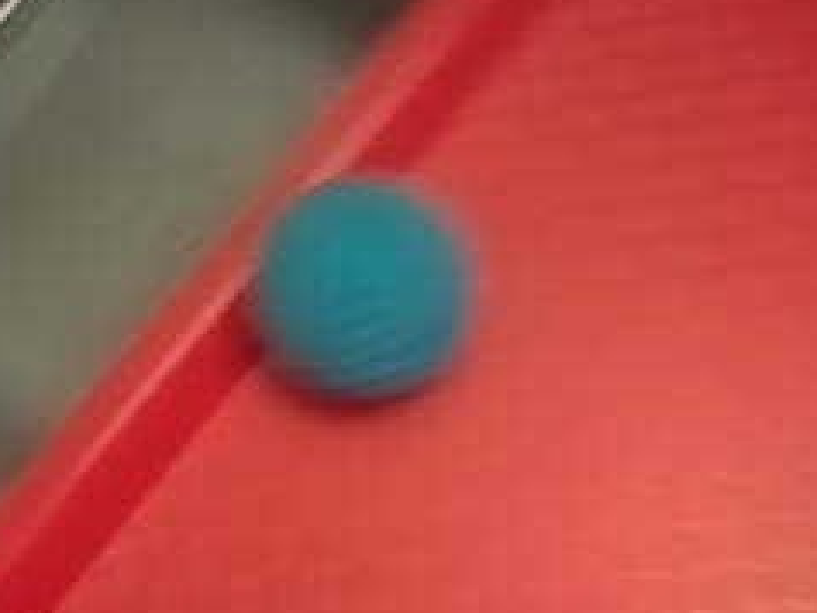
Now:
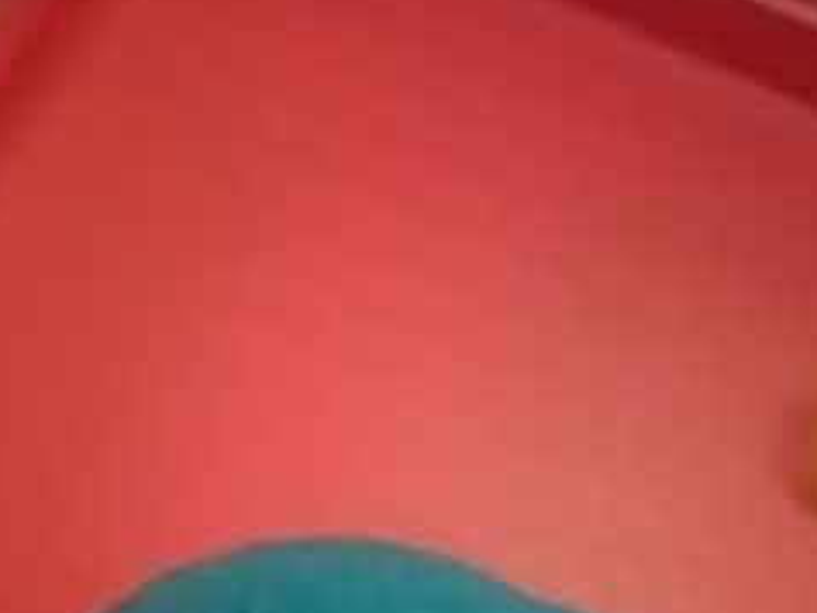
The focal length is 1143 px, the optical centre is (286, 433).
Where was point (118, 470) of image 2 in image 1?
[521, 424]
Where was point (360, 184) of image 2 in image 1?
[810, 186]
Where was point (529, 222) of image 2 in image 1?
out of view
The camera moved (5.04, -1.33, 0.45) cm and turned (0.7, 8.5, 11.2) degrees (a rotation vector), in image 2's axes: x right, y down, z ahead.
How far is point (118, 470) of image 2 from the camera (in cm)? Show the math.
Match in image 1: (521, 424)
Lens distortion: small
Without the rotation = (521, 424) rotated by (-0.7, -8.5, -11.2) degrees = (345, 410)
Parallax in x = 345 − 118 = 227 px
Pixels from centre = 345 − 286 = 59 px
Depth = (focal length × move right − pixels from centre × move ahead) / parallax = (1143 × 5.04 − 59 × 0.45) / 227 = (5760.72 − 26.55) / 227 = 5734.17 / 227 = 25.3 cm
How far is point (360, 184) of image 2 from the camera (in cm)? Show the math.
Match in image 1: (810, 186)
Lens distortion: too large to triangulate
Estimated depth ≈ 26.6 cm
